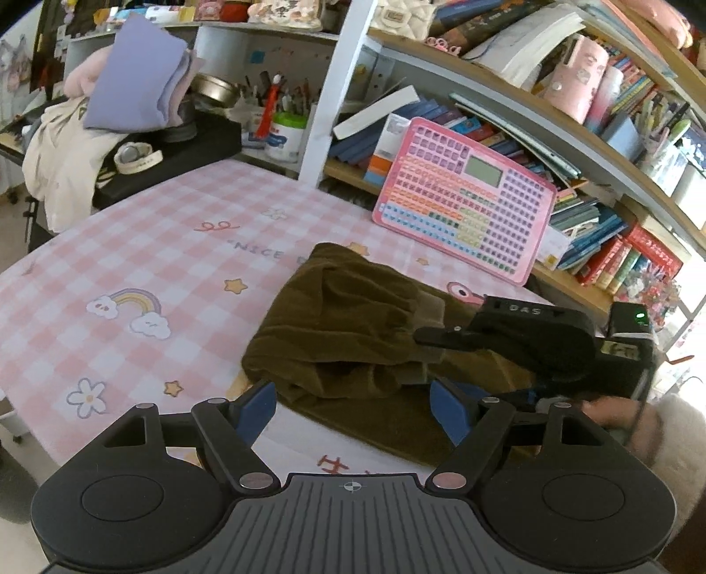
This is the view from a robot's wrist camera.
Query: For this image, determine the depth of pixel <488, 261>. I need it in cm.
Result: Maybe 56.0 cm.
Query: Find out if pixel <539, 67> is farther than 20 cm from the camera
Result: yes
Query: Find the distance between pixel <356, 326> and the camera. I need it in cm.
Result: About 27.4 cm from the camera.
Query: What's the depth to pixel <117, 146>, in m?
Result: Approximately 0.424 m.
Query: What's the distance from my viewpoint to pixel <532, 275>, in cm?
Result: 63.8 cm from the camera.
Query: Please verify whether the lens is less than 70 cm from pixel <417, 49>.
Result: yes
